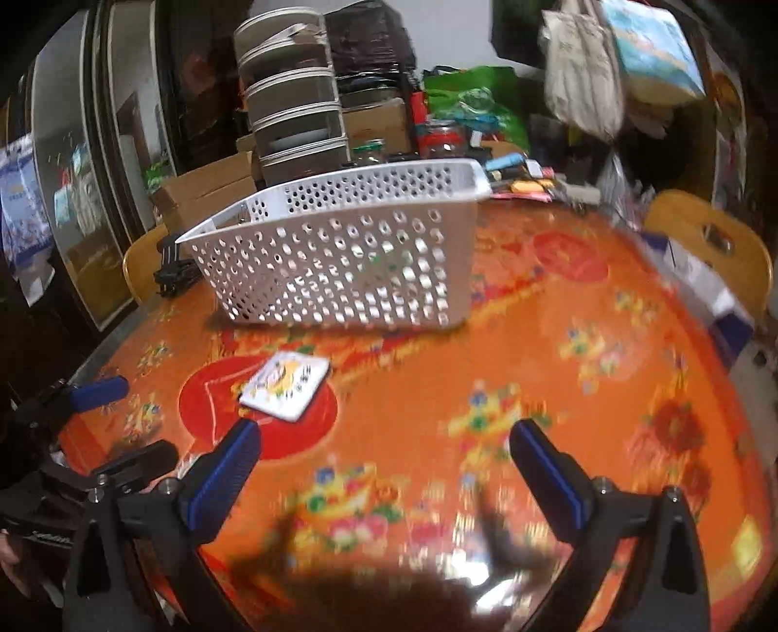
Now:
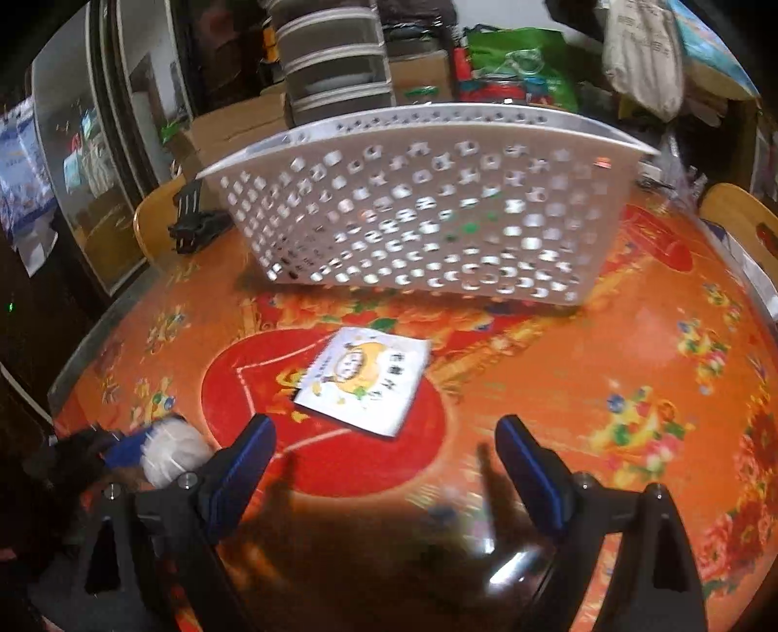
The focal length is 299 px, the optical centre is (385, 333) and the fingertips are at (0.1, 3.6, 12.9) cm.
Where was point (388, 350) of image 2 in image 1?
[302, 366]
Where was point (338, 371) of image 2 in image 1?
[268, 380]
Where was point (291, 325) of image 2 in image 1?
[243, 353]
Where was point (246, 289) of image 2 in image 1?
[214, 326]
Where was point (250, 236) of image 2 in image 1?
[215, 287]
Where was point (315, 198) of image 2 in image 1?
[258, 261]
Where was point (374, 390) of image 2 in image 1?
[288, 392]
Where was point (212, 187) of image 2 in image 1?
[186, 250]
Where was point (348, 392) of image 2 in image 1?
[272, 394]
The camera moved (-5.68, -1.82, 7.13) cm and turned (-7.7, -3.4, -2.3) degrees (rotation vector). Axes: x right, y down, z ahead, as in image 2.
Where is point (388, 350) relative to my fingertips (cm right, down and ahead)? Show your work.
In image 1: (302, 366)
Lens distortion: small
With the camera's turn undone = (302, 366) rotated by (7.7, 3.4, 2.3) degrees = (321, 323)
Shift in x = 321 − 388 = -67 px
Pixels from centre = 321 − 385 = -64 px
Depth = (focal length × move right − pixels from centre × move ahead) ÷ shift = (299 × (-5.68) − (-64) × 7.13) ÷ (-67) = (-1698.32 − (-456.32)) ÷ (-67) = -1242 ÷ (-67) = 18.5 cm
Right of the camera = (x − centre x) × depth ÷ focal length = (388 − 385) × 18.5 ÷ 299 = 0.2 cm
Down from the camera = (y − centre y) × depth ÷ focal length = (350 − 333) × 18.5 ÷ 299 = 1.1 cm
From the fingertips = (right, down, depth) − fingertips = (0.2, 1.1, 18.5) − (0.1, 3.6, 12.9) = (0.1, -2.5, 5.6) cm
Between the fingers? no
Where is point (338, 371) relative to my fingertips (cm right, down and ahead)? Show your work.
In image 1: (268, 380)
Lens distortion: too large to triangulate
Estimated depth ≈ 16.9 cm
Right of the camera = (x − centre x) × depth ÷ focal length = (338 − 385) × 16.9 ÷ 299 = -2.7 cm
Down from the camera = (y − centre y) × depth ÷ focal length = (371 − 333) × 16.9 ÷ 299 = 2.1 cm
From the fingertips = (right, down, depth) − fingertips = (-2.7, 2.1, 16.9) − (0.1, 3.6, 12.9) = (-2.8, -1.5, 4.0) cm
Between the fingers? no
